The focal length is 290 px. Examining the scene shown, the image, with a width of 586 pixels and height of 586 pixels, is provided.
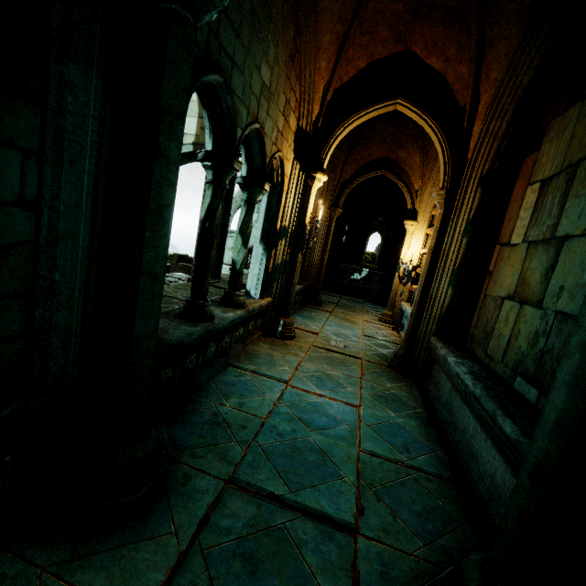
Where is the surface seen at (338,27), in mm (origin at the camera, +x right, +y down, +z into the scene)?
(675, -3961, 4363)

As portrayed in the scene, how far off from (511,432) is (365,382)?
245 centimetres

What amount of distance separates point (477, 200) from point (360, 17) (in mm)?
3224

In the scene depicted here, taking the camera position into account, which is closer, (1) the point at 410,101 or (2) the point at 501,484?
(2) the point at 501,484

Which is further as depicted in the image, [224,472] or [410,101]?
[410,101]

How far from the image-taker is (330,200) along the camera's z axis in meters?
9.19

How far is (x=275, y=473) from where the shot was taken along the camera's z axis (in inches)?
93.5

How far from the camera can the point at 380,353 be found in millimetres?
6074

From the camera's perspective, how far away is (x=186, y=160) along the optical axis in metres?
10.5

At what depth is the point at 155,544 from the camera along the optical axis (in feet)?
5.66

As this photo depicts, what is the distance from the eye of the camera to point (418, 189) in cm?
861

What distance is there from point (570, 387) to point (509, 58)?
460 cm

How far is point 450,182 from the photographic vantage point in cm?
486

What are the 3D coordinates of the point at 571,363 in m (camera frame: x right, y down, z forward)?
(1.27, 0.32, 1.33)

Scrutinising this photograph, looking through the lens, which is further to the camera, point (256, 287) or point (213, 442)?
point (256, 287)

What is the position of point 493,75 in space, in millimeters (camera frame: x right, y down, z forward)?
(2814, -3059, 4121)

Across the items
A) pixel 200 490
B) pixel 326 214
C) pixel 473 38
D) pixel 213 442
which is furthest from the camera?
pixel 326 214

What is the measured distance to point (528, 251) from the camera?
3514 millimetres

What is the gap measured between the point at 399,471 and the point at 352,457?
0.46 m

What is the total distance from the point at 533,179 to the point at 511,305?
169cm

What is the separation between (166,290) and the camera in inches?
304

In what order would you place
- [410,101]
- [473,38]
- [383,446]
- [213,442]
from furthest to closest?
[410,101], [473,38], [383,446], [213,442]

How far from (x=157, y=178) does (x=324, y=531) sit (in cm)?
255
